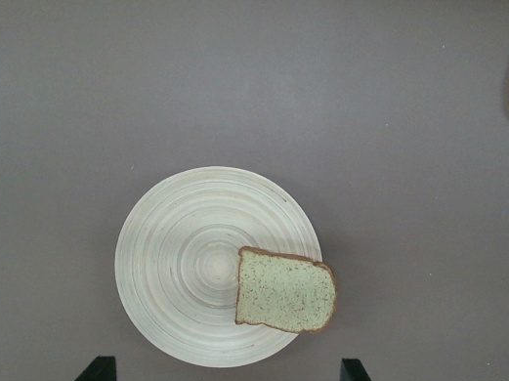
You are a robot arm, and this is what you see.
(1) Based on the photo, is the bread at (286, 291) too wide to grip with fingers that open to 4 inches?
Solution: Yep
(2) For the bread to end up at the plate at (185, 232), does it shift right or left?
Solution: left
(3) For reaching the bread, does the plate at (185, 232) go up or down in the picture?
Solution: down
